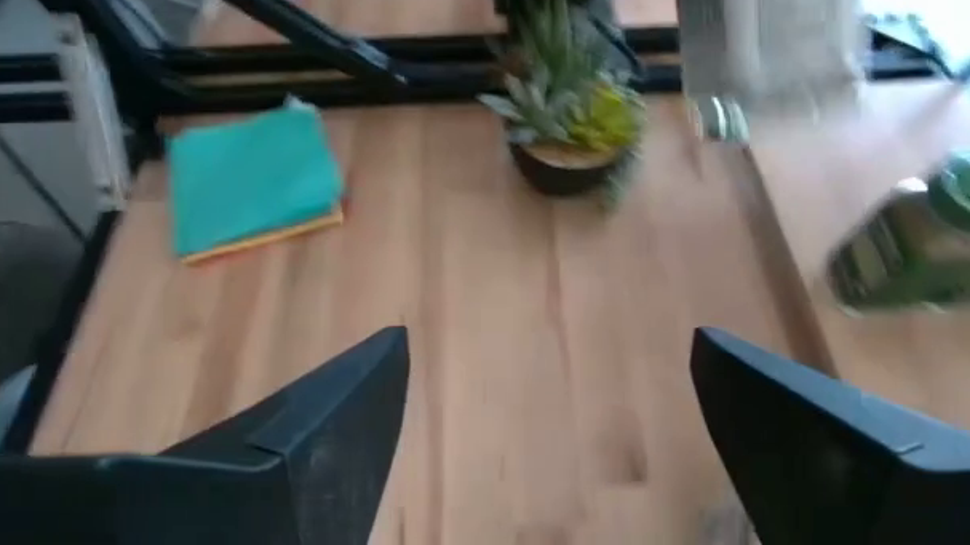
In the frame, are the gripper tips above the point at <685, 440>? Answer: yes
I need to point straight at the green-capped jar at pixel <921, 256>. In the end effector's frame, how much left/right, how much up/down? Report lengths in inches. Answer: right by 8.1, then down by 1.4
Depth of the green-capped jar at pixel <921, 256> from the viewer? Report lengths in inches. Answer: 10.4
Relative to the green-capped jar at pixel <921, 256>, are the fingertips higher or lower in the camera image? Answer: lower
